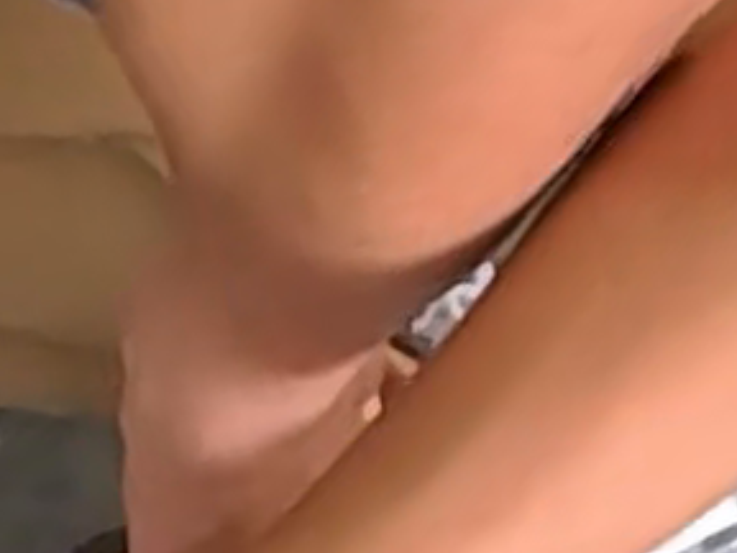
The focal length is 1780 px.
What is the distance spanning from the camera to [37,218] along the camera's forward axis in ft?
1.999

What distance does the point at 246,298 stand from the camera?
0.410 m

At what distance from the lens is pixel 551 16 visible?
0.284 meters

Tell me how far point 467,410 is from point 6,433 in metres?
0.277

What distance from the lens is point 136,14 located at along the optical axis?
32.7cm

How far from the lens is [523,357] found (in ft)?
1.157

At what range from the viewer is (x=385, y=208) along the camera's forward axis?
1.106 feet

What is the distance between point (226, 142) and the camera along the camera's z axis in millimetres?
354

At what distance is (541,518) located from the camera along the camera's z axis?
34.8 cm

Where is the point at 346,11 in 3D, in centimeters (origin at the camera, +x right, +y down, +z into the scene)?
(-0.4, -4.2, 28.8)

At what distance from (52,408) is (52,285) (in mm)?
43

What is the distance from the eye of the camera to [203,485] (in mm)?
483

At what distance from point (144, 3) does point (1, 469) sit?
30.3 centimetres

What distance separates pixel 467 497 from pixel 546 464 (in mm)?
17

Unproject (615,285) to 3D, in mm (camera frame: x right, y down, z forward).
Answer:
(45, 2, 343)

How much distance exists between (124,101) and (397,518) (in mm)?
288

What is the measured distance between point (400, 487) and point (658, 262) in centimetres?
6.8

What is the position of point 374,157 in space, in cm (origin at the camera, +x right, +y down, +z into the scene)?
(0.1, -2.1, 32.3)
